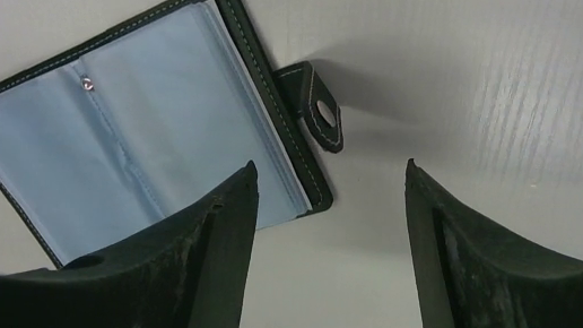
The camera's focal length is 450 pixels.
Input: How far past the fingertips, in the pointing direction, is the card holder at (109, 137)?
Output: Approx. 38 millimetres
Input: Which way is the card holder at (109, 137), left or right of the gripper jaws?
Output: Left
